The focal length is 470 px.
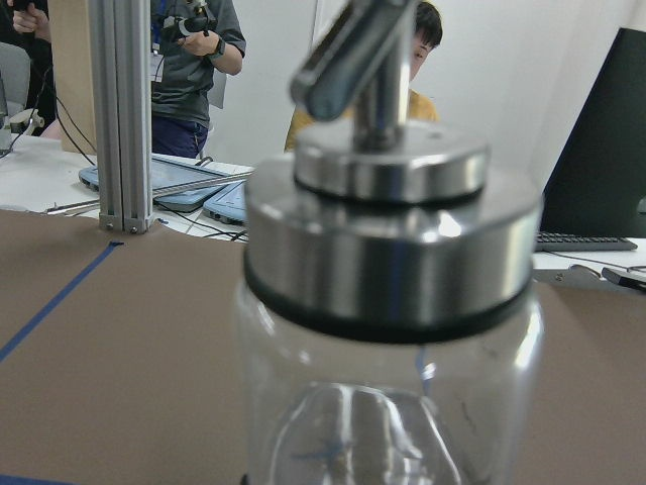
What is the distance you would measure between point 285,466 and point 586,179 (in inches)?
26.70

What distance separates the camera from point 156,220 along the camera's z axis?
658mm

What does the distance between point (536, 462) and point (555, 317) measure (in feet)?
0.85

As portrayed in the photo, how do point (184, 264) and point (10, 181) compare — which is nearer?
point (184, 264)

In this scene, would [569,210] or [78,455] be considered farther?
[569,210]

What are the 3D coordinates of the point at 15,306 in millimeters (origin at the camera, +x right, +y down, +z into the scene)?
(-317, 67, 478)

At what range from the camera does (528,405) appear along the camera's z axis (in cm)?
44.1

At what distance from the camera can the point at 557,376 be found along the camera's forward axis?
19.29 inches

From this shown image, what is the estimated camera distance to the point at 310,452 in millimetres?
247

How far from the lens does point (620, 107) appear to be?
0.67 meters

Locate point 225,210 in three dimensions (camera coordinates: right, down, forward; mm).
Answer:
(-201, -62, 951)

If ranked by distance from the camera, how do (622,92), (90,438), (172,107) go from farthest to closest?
(172,107), (622,92), (90,438)

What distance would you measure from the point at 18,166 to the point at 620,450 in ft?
4.11

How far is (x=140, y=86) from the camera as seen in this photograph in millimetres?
558

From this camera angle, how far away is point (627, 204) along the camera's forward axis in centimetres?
76.4

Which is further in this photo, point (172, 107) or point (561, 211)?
point (172, 107)

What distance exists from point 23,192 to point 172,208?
0.31 metres

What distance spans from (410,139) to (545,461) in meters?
0.29

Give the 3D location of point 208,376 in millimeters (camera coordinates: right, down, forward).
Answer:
(-105, 123, 425)

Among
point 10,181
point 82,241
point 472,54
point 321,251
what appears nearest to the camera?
point 321,251

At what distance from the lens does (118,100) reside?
1.854 feet

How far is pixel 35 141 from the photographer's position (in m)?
1.28

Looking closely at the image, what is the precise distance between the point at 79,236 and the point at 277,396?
0.46 meters
